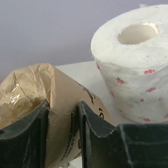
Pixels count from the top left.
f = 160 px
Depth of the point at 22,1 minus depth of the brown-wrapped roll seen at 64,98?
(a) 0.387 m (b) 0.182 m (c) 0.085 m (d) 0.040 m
b
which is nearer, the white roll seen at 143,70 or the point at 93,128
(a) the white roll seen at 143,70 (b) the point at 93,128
b
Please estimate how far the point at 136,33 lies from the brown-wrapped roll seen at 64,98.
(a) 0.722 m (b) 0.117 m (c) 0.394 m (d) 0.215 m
b
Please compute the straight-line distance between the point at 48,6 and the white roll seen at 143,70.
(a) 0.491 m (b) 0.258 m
b
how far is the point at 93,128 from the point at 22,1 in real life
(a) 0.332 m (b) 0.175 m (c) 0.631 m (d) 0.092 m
a
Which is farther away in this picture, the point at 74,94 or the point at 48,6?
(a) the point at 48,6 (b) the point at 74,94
a
